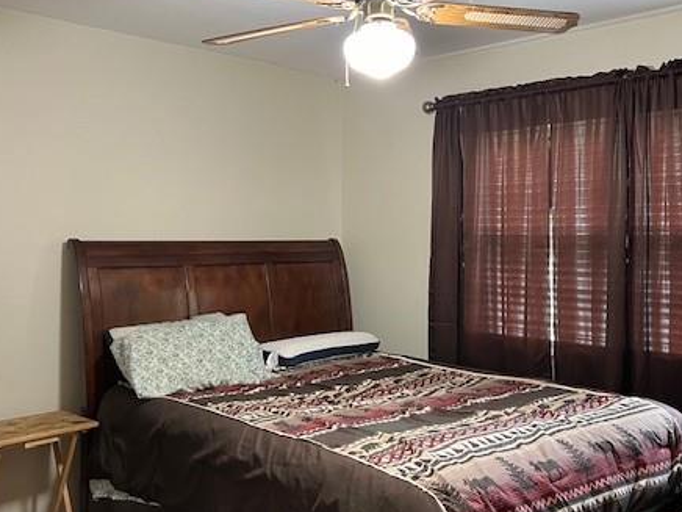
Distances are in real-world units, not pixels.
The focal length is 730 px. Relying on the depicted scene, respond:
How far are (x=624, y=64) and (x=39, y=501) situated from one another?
3451 mm

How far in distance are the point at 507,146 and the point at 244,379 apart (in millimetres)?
1763

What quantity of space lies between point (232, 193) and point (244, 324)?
902 millimetres

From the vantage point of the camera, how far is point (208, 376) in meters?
3.28

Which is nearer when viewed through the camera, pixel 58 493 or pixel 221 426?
pixel 221 426

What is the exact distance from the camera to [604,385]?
3.29 metres

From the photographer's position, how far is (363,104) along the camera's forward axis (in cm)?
461

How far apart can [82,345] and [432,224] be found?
6.34ft

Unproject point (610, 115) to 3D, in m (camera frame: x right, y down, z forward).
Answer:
(1.26, -0.66, 3.31)

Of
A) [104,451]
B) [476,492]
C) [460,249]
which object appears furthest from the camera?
[460,249]

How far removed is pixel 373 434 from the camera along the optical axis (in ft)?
7.89

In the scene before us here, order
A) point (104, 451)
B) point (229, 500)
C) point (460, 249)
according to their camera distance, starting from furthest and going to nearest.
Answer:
1. point (460, 249)
2. point (104, 451)
3. point (229, 500)

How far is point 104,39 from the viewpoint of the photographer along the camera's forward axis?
3700mm

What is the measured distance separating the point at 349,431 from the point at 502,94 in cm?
209

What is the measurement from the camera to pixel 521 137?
3654 mm

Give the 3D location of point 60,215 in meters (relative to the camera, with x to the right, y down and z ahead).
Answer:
(-1.34, -0.19, 3.57)

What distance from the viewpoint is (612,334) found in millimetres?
3246

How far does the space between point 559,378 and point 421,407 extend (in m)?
1.07

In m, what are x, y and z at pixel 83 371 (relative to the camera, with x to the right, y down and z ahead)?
(-1.22, 0.55, 3.55)

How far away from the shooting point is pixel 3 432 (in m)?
3.11

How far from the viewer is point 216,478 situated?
2561 mm

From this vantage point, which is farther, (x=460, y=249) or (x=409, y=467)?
(x=460, y=249)
